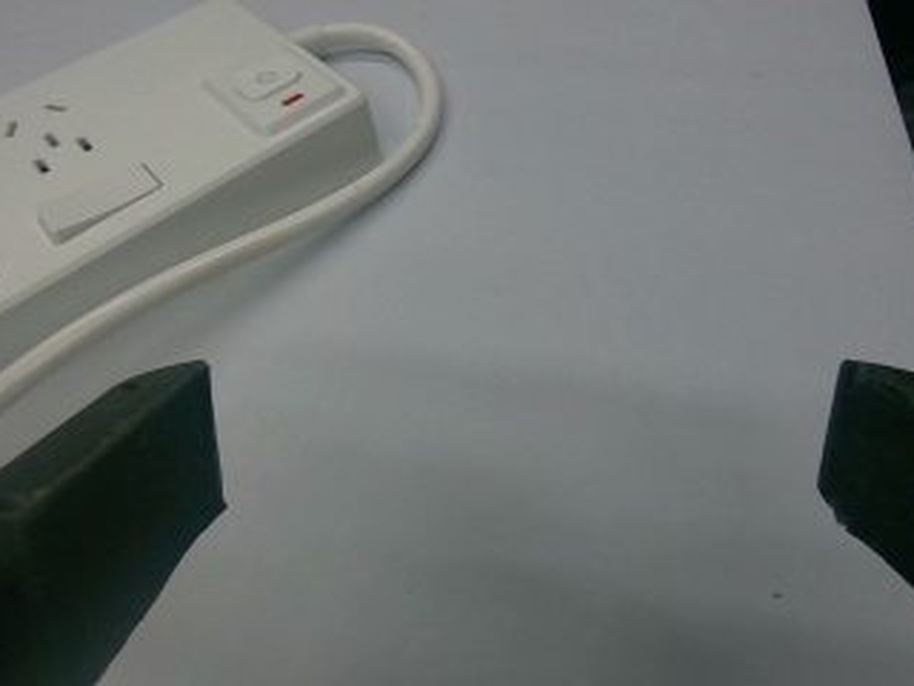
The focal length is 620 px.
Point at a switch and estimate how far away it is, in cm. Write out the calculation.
Position in the image: (69, 212)
Endpoints: (43, 227), (150, 174)
Apparent span = sqrt((150 - 43)^2 + (227 - 174)^2) = 119 px
Real span ≈ 2.9 cm
Depth = focal length * real span / apparent span = 620 * 2.9 / 119 = 15.1 cm
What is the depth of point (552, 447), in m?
0.141
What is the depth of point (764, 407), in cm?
14.3
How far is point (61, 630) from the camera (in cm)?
6.1
